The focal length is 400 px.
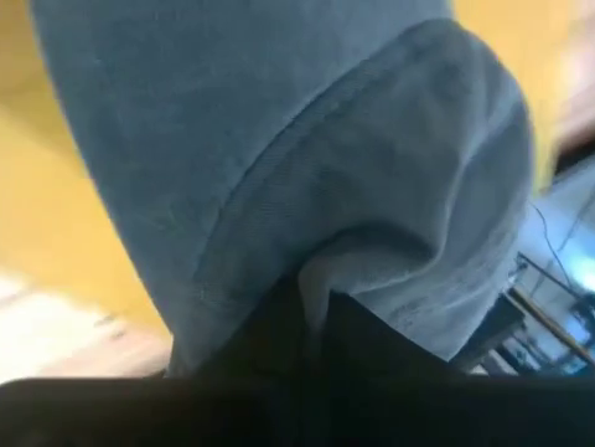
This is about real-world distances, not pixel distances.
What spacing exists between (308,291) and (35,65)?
0.114 metres

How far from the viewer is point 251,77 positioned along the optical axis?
0.105 metres

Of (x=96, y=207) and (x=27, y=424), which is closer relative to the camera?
(x=27, y=424)

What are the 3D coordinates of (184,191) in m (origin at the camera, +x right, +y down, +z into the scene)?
(-0.032, -0.009, 0.113)

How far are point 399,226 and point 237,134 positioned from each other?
0.168 feet

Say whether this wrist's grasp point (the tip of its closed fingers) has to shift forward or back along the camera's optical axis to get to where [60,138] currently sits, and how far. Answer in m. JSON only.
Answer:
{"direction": "forward", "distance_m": 0.034}

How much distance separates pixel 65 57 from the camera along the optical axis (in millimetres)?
115

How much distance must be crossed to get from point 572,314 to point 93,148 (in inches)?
169.39

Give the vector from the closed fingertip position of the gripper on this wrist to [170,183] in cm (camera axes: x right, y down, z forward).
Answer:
(-3.9, -3.1, 0.4)

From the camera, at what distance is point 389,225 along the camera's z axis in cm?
11.4

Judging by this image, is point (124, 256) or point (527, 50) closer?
point (124, 256)

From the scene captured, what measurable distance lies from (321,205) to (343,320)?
38 millimetres

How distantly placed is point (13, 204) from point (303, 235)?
0.398 ft

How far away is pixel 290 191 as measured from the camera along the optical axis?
107 millimetres

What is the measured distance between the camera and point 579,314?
3574 mm

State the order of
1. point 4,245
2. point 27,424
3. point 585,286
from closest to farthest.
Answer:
point 27,424 < point 4,245 < point 585,286

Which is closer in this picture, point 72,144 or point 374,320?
point 374,320

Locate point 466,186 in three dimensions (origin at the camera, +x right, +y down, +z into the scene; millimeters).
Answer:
(52, -11, 128)

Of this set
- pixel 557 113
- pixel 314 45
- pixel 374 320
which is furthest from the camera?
pixel 557 113

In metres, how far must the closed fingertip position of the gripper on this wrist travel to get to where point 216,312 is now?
0.027

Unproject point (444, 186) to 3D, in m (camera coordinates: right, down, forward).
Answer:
(0.041, -0.010, 0.118)

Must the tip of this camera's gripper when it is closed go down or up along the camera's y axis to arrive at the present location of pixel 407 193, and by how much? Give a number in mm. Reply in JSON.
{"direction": "up", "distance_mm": 27}

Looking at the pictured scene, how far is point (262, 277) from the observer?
10.9cm

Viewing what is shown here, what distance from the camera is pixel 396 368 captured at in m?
0.063

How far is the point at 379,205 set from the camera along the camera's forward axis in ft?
0.370

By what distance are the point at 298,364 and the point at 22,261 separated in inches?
6.20

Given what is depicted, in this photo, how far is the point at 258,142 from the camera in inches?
4.20
